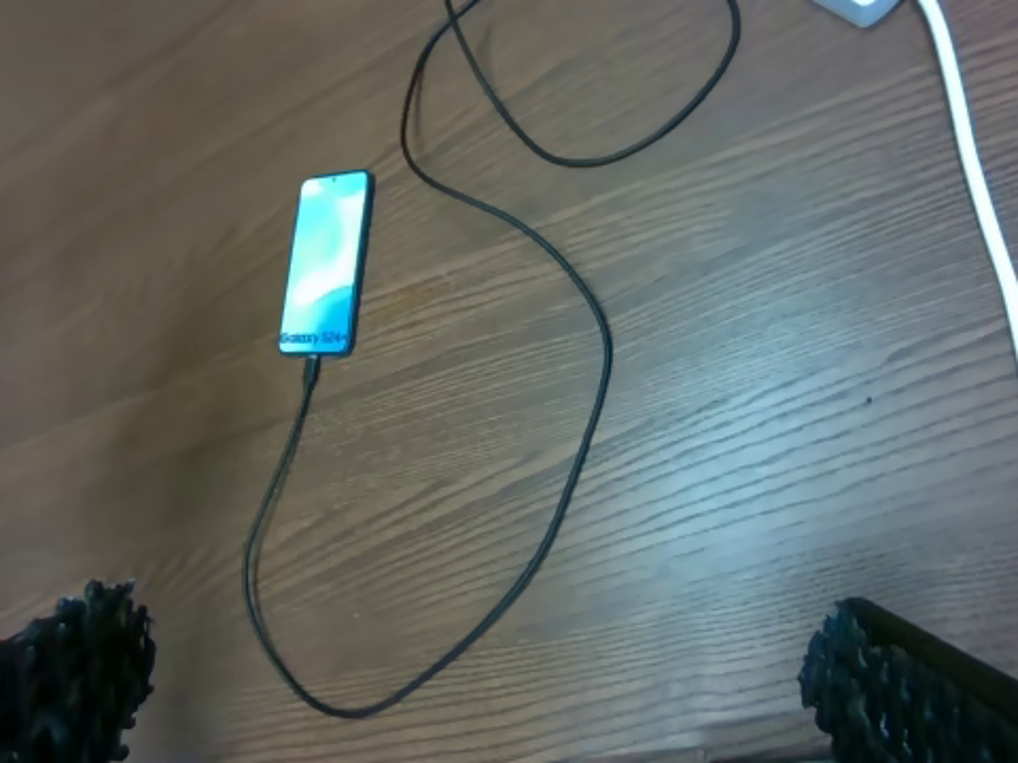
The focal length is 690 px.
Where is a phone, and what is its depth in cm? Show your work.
Position in the image: (319, 297)
Edges: (314, 354), (338, 175)
Size in pixels = √((338 − 314)² + (354 − 175)²) = 181 px
Actual size ≈ 15.5 cm
Distance = focal length × actual size ÷ size in pixels = 690 × 15.5 ÷ 181 = 59.1 cm
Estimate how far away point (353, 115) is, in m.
0.605
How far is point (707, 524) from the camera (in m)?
0.418
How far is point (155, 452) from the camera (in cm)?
63.5
